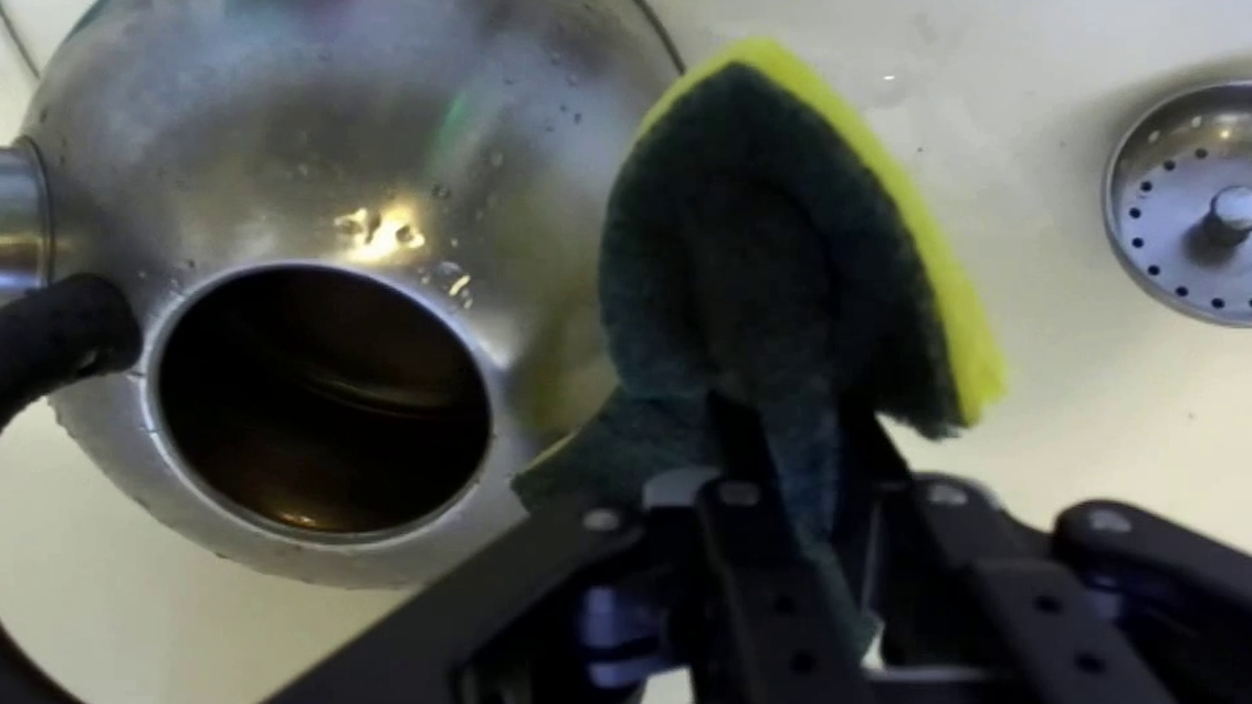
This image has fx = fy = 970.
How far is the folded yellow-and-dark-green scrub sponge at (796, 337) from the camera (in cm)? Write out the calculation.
Real size: about 6.0 cm
Edges: (600, 251), (978, 417)
Size in pixels = sqrt((978 - 600)^2 + (417 - 251)^2) = 413 px
Distance from the camera = focal length * real size / size in pixels = 970 * 6.0 / 413 = 14.1 cm
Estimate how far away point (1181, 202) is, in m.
0.303
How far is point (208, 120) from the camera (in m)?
0.195
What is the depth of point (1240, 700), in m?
0.106
